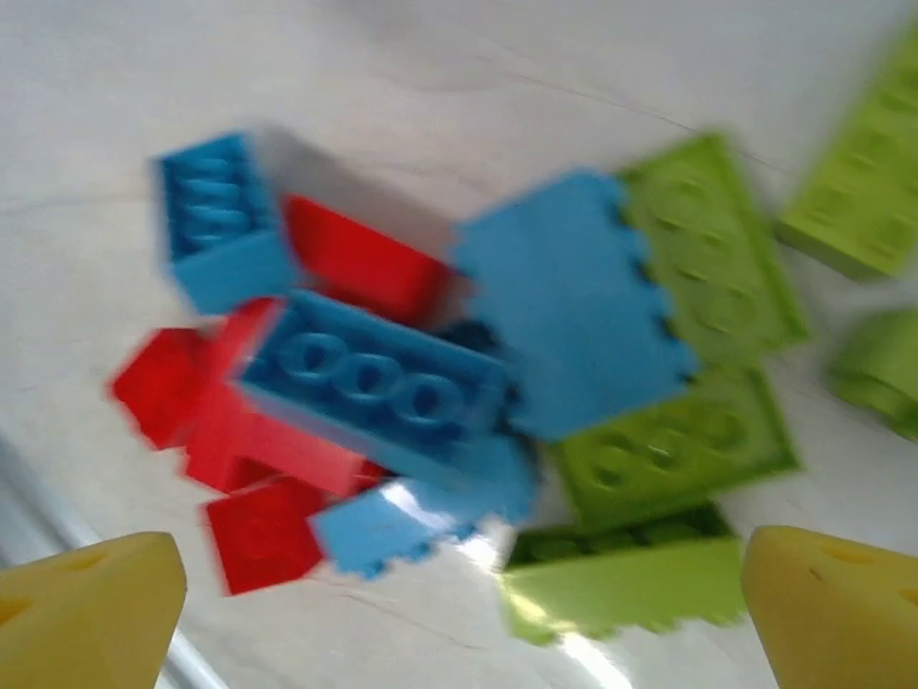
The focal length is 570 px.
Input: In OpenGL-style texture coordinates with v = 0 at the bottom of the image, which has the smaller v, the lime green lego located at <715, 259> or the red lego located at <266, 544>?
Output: the red lego
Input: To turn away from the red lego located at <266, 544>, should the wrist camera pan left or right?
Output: right
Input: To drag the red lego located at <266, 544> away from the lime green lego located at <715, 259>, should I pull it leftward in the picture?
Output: yes
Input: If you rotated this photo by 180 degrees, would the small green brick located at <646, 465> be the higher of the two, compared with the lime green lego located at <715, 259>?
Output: yes
